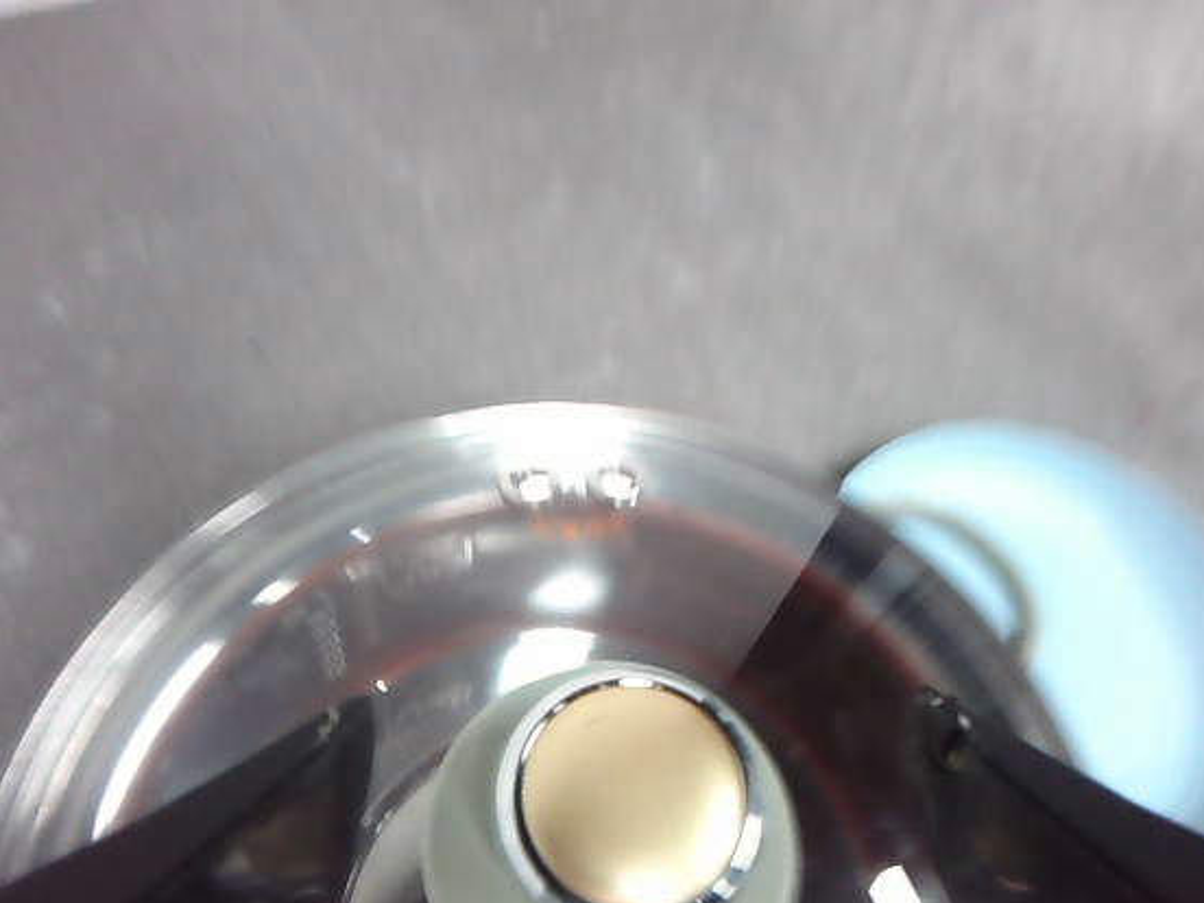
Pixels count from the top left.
Question: Am I right that the knob is wider than 80 millimetres? (yes/no)
Answer: no

